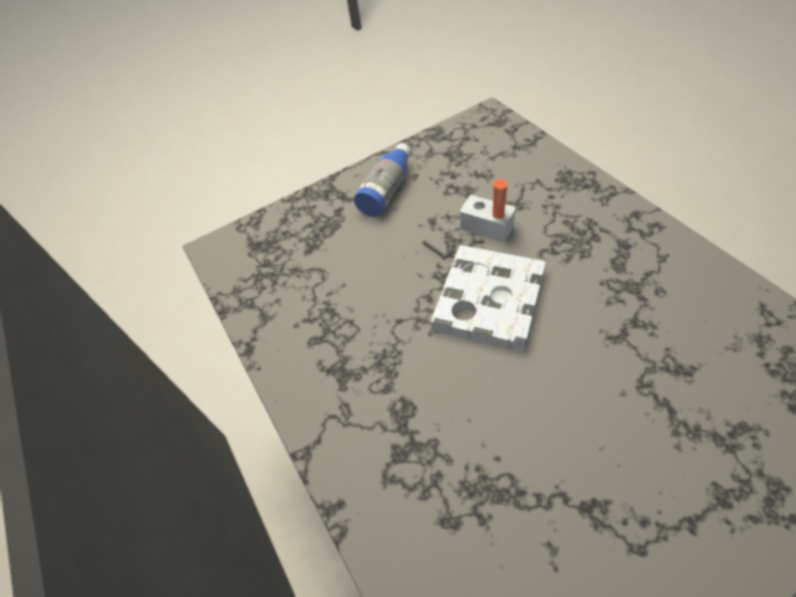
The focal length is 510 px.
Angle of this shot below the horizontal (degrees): 53
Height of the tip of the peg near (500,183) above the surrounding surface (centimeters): 6.1
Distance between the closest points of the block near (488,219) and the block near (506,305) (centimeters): 4.1
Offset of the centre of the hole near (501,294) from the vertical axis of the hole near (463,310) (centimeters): 6.0
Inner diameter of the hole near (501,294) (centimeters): 3.2
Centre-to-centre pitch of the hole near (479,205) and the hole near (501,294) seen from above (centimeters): 16.2
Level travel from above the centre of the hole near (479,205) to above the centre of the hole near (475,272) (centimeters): 12.1
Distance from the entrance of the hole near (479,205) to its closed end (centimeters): 1.3
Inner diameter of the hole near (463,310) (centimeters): 3.5
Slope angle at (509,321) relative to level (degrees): 0
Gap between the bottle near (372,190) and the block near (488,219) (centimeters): 12.7
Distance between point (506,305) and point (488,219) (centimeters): 15.1
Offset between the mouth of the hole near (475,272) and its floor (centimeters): 0.5
